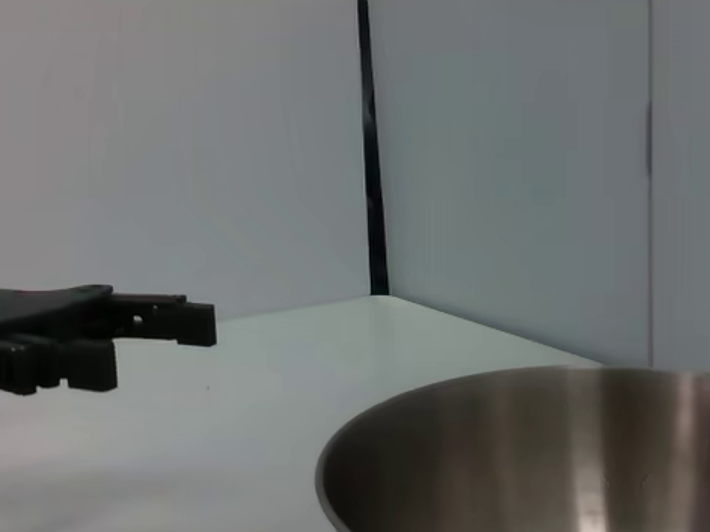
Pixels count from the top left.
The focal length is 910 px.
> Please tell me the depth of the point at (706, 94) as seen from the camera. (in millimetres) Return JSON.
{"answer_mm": 604}
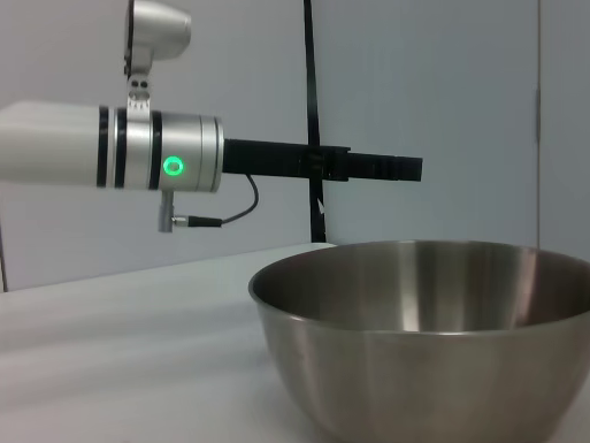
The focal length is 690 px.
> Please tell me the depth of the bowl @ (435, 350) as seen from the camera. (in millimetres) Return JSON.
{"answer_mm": 346}
